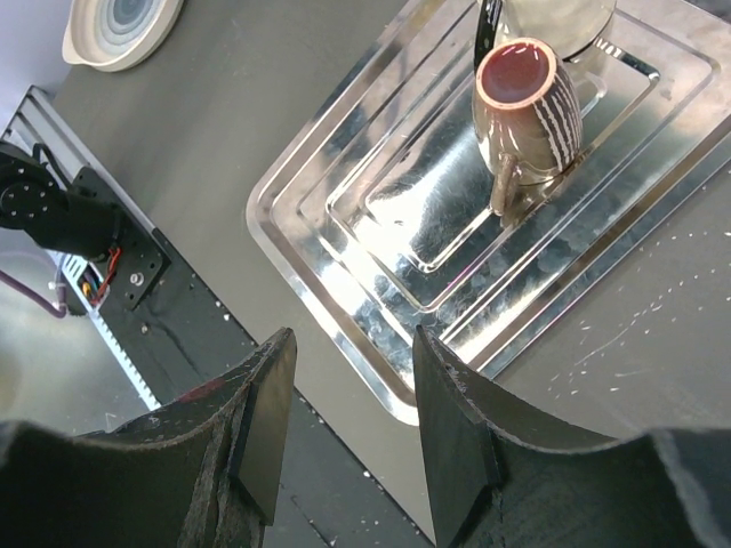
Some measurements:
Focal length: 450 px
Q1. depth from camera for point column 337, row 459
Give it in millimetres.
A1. around 341 millimetres

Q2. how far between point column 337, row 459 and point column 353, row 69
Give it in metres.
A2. around 0.323 metres

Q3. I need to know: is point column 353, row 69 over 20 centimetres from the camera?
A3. yes

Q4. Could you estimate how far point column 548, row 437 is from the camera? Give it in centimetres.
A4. around 6.6 centimetres

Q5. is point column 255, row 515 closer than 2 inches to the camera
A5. no

